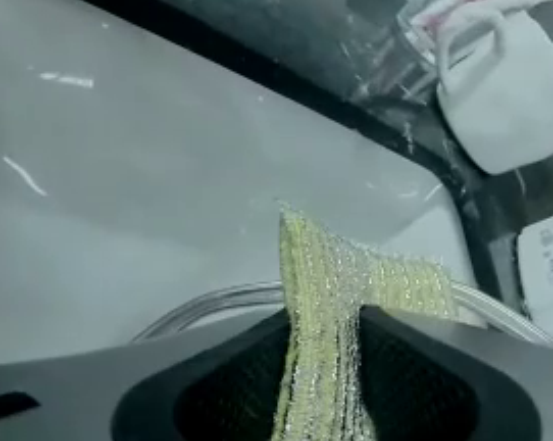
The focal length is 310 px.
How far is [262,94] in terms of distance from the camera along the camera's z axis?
0.12 m

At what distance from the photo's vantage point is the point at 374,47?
168mm

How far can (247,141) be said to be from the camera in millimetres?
140

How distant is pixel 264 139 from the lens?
0.14 metres

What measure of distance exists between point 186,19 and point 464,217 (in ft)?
0.59

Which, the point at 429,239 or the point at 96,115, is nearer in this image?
the point at 96,115

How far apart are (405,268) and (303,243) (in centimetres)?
4.8

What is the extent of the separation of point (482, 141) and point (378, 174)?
3.23 inches

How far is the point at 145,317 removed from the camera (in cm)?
14.7

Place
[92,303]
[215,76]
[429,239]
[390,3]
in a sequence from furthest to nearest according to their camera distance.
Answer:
[390,3]
[429,239]
[92,303]
[215,76]

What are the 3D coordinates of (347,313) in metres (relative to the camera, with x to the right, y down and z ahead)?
(0.025, 0.035, 0.113)

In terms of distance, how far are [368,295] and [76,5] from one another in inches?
5.94

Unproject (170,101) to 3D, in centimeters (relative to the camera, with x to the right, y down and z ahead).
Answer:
(-4.4, -4.6, 11.9)

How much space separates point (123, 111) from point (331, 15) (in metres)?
0.12

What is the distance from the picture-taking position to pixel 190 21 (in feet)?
0.31

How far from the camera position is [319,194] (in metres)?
0.17

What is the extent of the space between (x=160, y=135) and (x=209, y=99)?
2.7 cm

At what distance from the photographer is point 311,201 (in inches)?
6.88

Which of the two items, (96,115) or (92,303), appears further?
(92,303)

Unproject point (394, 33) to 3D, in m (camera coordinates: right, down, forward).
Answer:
(0.091, -0.148, 0.203)

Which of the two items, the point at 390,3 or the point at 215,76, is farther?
the point at 390,3

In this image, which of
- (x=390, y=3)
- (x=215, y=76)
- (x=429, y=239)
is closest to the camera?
(x=215, y=76)

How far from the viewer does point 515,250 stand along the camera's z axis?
0.18 metres
